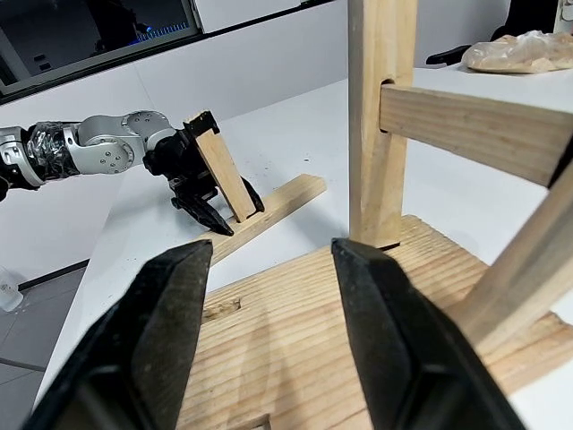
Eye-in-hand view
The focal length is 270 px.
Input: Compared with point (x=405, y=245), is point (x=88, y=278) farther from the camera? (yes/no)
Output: Yes
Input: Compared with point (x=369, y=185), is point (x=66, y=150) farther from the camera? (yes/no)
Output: Yes
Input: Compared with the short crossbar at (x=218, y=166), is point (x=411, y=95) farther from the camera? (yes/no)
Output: No
